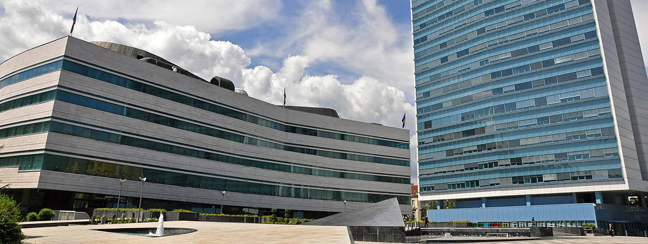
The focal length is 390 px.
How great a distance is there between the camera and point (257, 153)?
62.3 meters

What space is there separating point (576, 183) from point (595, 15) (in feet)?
84.8

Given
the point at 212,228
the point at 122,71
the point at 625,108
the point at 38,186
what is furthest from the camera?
the point at 625,108

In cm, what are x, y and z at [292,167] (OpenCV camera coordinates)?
(-533, 778, 6662)

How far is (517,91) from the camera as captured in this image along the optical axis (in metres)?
66.2

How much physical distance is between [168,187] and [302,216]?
25.0 m

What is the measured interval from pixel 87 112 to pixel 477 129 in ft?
198

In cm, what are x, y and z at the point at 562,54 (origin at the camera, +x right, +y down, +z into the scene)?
(3790, -1072, 6238)

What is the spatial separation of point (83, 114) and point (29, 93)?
685cm

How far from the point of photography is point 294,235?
16109 millimetres

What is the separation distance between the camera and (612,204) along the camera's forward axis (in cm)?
5862

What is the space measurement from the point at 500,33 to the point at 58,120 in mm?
67967

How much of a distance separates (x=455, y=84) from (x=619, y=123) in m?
26.6

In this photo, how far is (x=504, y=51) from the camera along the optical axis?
2709 inches

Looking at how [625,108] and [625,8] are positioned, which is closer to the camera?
[625,108]

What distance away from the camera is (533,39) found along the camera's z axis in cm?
6569

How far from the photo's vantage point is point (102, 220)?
102ft

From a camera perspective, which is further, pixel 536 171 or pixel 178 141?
pixel 536 171

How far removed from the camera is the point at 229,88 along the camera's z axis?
63.1m

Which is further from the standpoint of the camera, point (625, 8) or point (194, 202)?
point (625, 8)

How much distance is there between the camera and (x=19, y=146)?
42531 millimetres

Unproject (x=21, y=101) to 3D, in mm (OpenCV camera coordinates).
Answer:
(-34705, -2386, 44969)

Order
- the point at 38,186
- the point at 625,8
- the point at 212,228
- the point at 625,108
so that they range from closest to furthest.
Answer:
the point at 212,228
the point at 38,186
the point at 625,108
the point at 625,8
